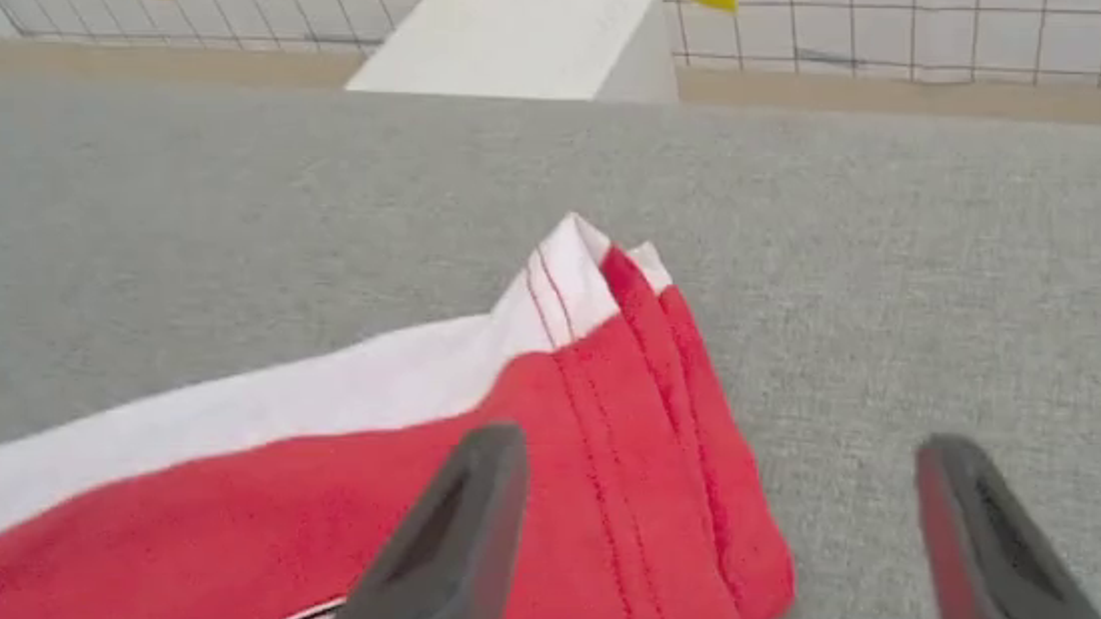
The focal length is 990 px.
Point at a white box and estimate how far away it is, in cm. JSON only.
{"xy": [523, 47], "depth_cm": 79.8}
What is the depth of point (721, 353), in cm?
23.4
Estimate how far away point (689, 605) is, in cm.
16.7
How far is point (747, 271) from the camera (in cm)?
25.5
